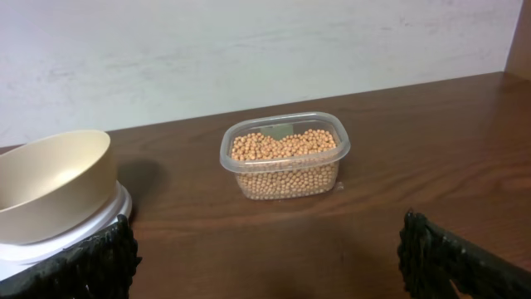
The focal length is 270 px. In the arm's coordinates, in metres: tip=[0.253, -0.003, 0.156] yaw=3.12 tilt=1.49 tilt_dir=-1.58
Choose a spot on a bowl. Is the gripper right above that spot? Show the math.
Bowl: at (58, 170)
Going straight down, the gripper lands: below the picture
Gap right in the picture ~ -0.310 m
Gap up in the picture ~ 0.244 m
Picture right, in the arm's axes = (cos(yaw), sin(yaw)) = (cos(3.12), sin(3.12)) = (-1.000, 0.022)
Picture up, in the arm's axes = (-sin(yaw), cos(yaw)) = (-0.022, -1.000)
Move = gap right * picture right + gap up * picture up = -0.310 * (-1.000, 0.022) + 0.244 * (-0.022, -1.000) = (0.305, -0.251) m
Target = tip + move = (0.253, -0.003) + (0.305, -0.251) = (0.558, -0.254) m
Distance to move = sqrt(0.305**2 + (-0.251)**2) = 0.395 m
Lined up (within 0.02 m)? 0.395 >= 0.02, so no
